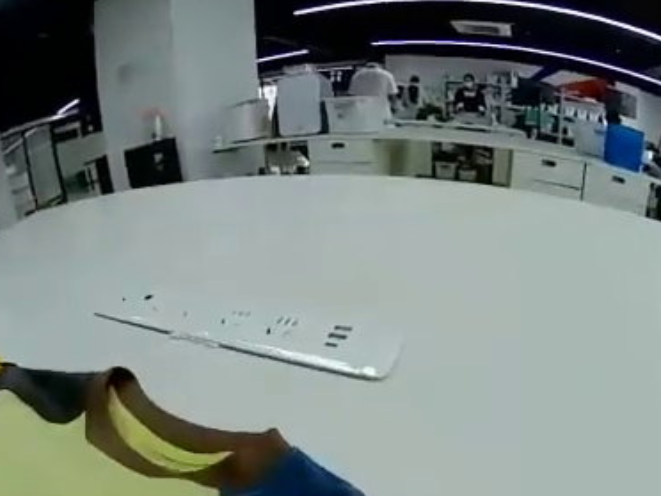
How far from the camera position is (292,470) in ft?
0.430

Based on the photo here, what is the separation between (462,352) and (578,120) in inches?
103.69

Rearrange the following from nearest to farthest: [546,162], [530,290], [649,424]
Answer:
[649,424]
[530,290]
[546,162]

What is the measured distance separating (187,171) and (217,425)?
260.3 cm

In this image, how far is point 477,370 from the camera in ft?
0.678

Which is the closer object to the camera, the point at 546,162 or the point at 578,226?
the point at 578,226

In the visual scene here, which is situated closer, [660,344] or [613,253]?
[660,344]

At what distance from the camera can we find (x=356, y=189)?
66.5cm

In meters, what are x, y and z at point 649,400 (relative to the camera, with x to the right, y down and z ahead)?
(0.203, 0.081, 0.159)

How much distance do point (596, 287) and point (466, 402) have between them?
224mm

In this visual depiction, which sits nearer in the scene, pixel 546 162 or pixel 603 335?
pixel 603 335

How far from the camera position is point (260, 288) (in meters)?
0.328

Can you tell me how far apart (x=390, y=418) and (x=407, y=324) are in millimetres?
92

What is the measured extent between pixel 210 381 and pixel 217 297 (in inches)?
4.41

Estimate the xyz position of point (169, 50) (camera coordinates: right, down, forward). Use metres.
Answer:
(-1.117, -1.482, 2.259)

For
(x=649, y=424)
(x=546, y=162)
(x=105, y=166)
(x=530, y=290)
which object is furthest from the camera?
(x=105, y=166)

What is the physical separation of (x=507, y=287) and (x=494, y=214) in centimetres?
23.7

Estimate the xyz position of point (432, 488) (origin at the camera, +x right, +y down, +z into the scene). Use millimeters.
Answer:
(45, 102, 135)

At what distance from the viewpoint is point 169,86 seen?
234.6 cm

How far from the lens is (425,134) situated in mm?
2217

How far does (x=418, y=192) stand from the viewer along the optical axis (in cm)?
62.6

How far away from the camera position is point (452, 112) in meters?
4.886

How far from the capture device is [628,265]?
34.7 centimetres
